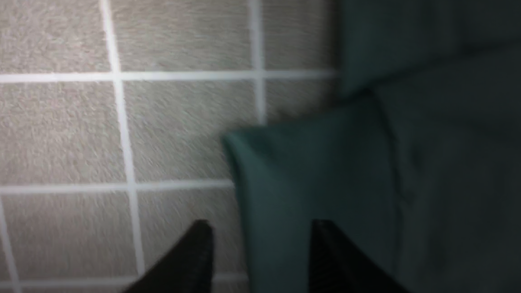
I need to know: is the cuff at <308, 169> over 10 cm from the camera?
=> yes
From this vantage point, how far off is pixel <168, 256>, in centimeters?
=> It's roughly 9.2 cm from the lens.
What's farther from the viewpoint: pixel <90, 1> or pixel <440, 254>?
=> Pixel <440, 254>.
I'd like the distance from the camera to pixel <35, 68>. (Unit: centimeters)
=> Its depth is about 13.5 cm.
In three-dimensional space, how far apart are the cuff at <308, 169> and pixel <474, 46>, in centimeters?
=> Looks like 7.2 cm.
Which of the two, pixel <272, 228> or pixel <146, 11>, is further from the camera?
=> Pixel <272, 228> is farther.
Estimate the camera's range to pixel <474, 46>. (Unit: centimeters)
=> That's 14.4 cm.
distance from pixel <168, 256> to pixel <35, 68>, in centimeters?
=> Roughly 8.6 cm in a straight line.
